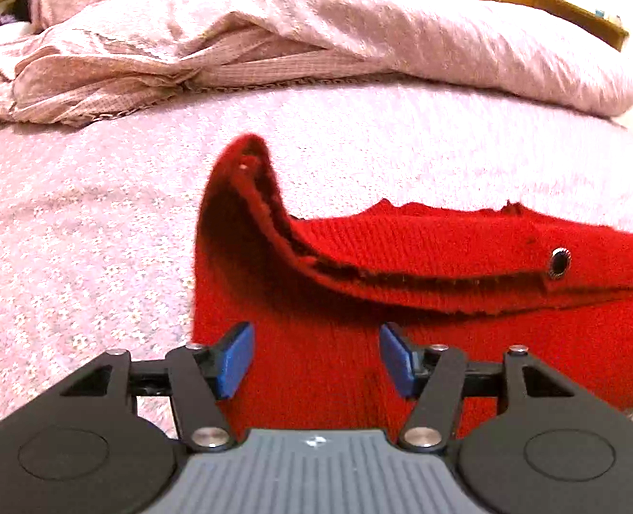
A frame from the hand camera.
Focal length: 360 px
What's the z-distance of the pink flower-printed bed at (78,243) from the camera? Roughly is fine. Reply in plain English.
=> Relative to the camera, the pink flower-printed bed at (78,243) sits at a depth of 275 millimetres.
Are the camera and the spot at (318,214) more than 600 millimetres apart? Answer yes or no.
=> no
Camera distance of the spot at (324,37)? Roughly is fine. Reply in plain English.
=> The scene depth at the spot at (324,37) is 467 millimetres.
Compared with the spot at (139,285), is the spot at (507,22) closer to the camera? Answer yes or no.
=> no
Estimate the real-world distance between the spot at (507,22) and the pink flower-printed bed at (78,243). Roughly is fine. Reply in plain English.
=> Measured in 3D, the distance from the spot at (507,22) to the pink flower-printed bed at (78,243) is 805 millimetres.
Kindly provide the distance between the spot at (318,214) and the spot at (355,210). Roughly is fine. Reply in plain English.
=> Measured point to point, the spot at (318,214) and the spot at (355,210) are 34 millimetres apart.
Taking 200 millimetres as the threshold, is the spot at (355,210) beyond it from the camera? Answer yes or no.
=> yes
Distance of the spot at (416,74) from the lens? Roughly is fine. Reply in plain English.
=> Relative to the camera, the spot at (416,74) sits at a depth of 555 millimetres.
